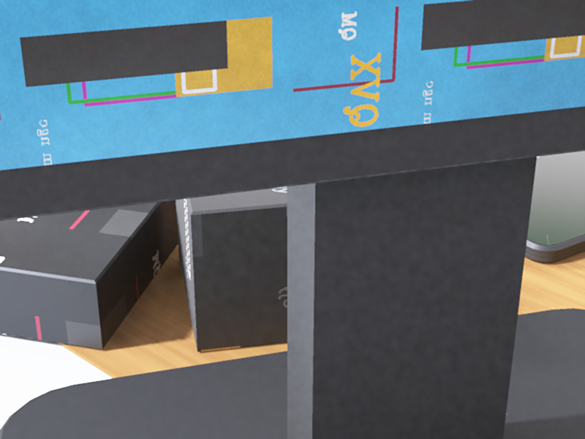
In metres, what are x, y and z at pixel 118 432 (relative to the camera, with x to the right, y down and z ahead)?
(-0.053, 0.064, 0.325)

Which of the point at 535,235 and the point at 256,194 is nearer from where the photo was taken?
the point at 256,194

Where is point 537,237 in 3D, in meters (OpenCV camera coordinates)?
(0.098, 0.007, 0.434)

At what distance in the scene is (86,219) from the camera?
404 millimetres

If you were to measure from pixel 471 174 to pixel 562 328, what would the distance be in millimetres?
138

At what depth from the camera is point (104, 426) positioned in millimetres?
328

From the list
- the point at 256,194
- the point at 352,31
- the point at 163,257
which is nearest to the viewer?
the point at 352,31

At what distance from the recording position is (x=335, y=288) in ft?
0.853

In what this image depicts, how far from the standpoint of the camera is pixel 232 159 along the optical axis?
226 millimetres

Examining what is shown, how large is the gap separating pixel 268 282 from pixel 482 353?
4.17 inches

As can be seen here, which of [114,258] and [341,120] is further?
[114,258]

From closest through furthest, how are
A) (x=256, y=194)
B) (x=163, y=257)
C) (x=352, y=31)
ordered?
(x=352, y=31) → (x=256, y=194) → (x=163, y=257)

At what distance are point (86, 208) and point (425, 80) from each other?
0.076m

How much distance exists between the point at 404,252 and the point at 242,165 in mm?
54

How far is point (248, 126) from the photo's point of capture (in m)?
0.223

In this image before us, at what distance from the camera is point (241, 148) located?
0.225 meters

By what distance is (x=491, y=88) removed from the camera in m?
0.234

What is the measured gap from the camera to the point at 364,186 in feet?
0.816

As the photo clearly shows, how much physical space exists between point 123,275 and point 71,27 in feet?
0.641

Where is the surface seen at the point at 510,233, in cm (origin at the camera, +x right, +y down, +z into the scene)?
(5.4, 0.3, 26.6)

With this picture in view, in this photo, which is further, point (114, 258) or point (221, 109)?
point (114, 258)

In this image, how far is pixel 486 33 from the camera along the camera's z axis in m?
0.227

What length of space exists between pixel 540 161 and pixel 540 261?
81mm
